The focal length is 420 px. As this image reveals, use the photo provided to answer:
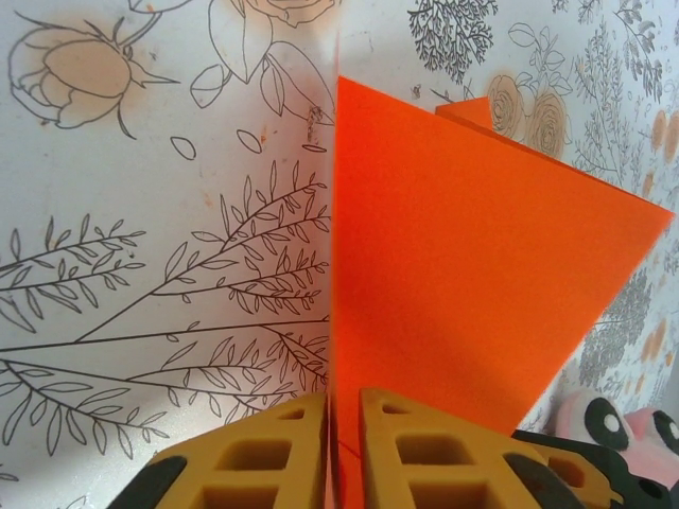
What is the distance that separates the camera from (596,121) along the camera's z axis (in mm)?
224

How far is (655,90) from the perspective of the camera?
10.88 inches

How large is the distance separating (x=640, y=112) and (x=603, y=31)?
3.40 inches

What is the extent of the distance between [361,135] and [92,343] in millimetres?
80

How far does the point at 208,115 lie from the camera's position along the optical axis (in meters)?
0.09

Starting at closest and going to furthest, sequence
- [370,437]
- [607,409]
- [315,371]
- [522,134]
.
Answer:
[370,437], [315,371], [522,134], [607,409]

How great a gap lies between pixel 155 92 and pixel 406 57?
0.08 meters

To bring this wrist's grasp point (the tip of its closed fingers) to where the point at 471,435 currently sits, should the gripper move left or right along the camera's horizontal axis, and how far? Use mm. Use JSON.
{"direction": "right", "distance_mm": 21}

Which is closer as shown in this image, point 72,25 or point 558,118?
point 72,25

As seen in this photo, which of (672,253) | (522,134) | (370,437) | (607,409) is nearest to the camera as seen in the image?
(370,437)

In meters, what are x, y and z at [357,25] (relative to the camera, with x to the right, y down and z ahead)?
(0.006, -0.061, 0.111)

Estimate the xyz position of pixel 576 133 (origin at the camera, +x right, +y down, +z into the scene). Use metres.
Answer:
(0.123, -0.062, 0.211)

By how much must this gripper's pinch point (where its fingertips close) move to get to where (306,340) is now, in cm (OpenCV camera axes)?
(-1.0, -1.0, 2.7)

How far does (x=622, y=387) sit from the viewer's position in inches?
14.44

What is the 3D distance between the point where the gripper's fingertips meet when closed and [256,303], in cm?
3.4

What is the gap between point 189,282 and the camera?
0.311 ft

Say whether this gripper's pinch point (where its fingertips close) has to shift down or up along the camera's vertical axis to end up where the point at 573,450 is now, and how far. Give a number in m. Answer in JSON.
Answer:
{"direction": "down", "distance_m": 0.030}

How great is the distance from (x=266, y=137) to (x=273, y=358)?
0.06m

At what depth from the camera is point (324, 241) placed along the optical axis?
0.12m

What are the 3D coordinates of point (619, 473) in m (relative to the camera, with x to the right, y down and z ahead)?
(0.087, 0.067, 0.127)

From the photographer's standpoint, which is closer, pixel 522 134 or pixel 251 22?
pixel 251 22

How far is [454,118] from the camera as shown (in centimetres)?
14.2

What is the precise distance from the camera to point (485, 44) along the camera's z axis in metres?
0.15

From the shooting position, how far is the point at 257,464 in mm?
73

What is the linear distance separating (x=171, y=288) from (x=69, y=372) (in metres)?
0.03

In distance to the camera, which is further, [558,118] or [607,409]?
[607,409]

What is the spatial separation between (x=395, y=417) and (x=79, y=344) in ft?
0.21
